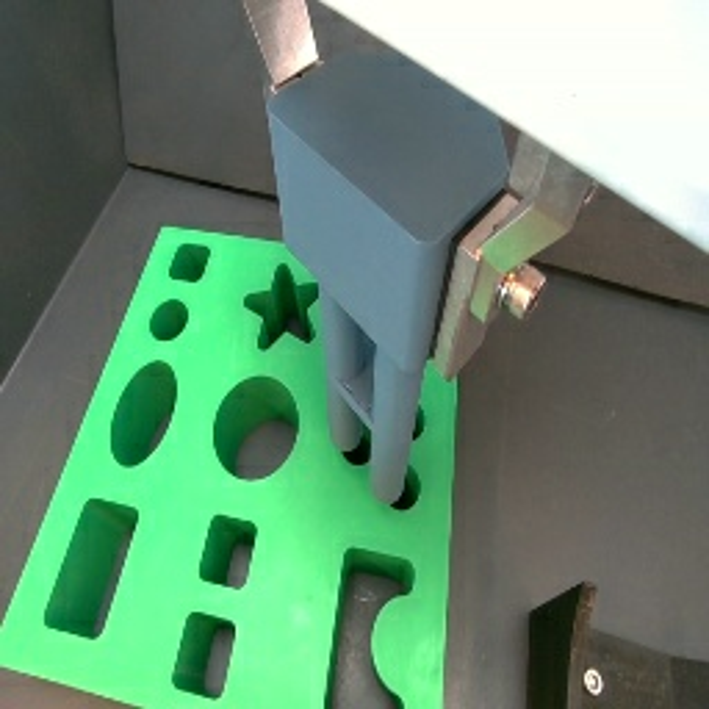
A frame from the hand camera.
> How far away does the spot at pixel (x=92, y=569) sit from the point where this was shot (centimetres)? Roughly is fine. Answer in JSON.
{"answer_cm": 26}
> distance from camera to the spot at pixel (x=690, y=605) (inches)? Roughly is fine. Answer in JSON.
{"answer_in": 10}
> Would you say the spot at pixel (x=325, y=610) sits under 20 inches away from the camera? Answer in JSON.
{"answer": true}
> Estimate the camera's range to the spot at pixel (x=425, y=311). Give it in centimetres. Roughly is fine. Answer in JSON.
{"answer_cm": 13}
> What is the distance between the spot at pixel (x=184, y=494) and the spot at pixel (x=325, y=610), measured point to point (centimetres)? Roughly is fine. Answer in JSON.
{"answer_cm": 10}
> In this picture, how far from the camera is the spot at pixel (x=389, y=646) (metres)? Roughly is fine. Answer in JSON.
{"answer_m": 0.22}
